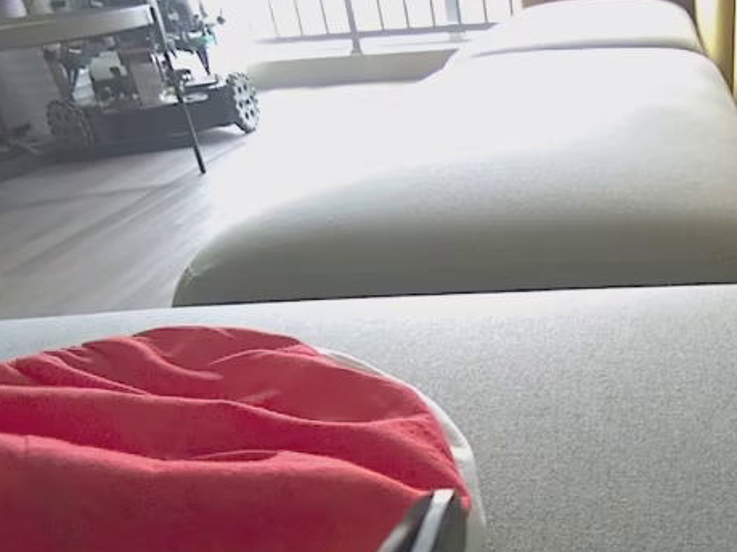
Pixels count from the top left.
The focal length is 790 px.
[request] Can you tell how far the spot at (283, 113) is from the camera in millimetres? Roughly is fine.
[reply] 3539 mm.
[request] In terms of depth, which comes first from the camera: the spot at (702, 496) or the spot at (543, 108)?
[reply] The spot at (702, 496).
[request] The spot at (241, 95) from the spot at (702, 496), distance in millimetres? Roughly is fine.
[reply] 3156 mm.
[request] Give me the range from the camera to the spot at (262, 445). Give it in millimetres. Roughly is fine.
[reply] 251 mm.
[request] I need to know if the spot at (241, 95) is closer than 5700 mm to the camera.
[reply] Yes.
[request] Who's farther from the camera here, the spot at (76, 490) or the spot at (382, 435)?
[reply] The spot at (382, 435).
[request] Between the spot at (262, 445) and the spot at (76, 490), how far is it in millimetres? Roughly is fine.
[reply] 61 mm.
